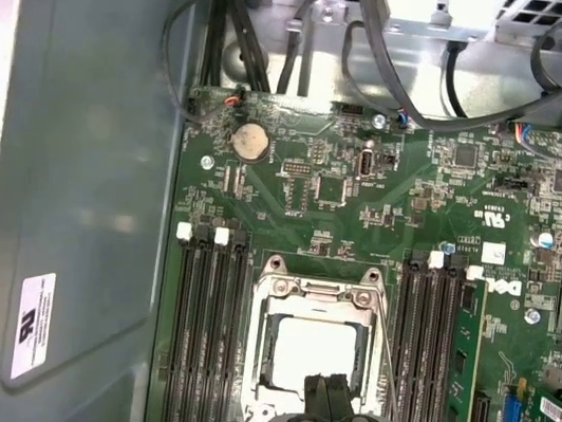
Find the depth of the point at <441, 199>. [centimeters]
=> 23.5 cm
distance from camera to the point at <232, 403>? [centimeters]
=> 23.4 cm
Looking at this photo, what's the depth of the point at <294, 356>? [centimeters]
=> 22.6 cm
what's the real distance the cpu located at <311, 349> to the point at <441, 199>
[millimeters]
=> 111 mm
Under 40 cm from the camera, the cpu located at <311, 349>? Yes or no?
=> Yes
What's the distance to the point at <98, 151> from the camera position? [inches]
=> 6.3 in
